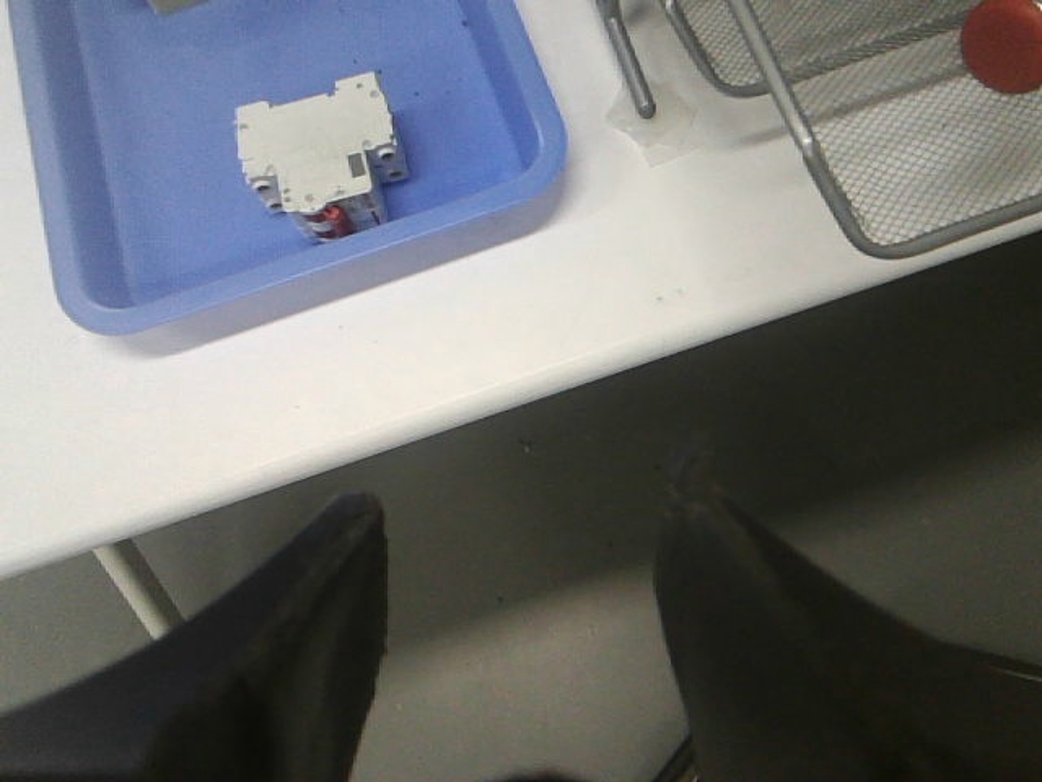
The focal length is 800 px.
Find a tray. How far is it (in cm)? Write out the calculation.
Pixel: (160, 235)
Opposite edges: (37, 171), (548, 86)
Apparent size = sqrt((548 - 37)^2 + (171 - 86)^2) = 518 px
Real size: about 26.2 cm
Distance from the camera = focal length * real size / apparent size = 800 * 26.2 / 518 = 40.5 cm
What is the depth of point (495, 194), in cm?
38.8
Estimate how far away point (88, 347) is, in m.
0.411
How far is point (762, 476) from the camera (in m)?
1.132
